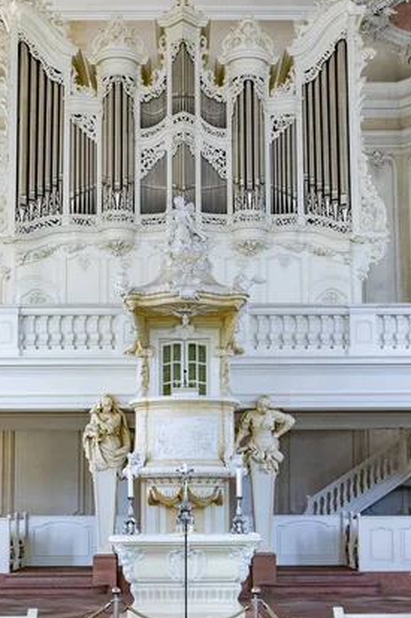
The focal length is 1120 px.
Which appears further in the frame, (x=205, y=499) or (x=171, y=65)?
(x=171, y=65)

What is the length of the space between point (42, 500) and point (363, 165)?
7.00 metres

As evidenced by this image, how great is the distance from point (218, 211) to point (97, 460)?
3.87 meters

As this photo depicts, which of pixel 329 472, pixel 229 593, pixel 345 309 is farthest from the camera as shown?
pixel 329 472

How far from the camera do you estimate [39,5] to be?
15.3 metres

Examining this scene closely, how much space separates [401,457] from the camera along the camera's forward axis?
53.7 ft

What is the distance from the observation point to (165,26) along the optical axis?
50.6 ft

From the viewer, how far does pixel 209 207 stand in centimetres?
1477

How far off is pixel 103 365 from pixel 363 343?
3008 millimetres

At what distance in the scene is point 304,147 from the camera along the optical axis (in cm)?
1489

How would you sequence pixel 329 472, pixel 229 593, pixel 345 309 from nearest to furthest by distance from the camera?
pixel 229 593, pixel 345 309, pixel 329 472

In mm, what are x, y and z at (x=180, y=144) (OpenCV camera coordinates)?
(-336, -2172, 14752)

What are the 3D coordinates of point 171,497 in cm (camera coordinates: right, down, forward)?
(-33, 182, 1084)

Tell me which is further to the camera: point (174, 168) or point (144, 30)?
point (144, 30)

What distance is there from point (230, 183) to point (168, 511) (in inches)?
205

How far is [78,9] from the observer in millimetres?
17373

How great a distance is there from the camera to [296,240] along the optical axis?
14669 millimetres

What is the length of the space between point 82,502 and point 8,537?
12.5ft

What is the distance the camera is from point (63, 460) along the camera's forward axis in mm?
17077

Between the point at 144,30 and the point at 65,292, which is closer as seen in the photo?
the point at 65,292

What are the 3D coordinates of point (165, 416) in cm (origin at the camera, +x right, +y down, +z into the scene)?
(-40, 105, 1098)

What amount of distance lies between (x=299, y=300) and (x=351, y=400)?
7.09 feet

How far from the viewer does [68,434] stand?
1704cm
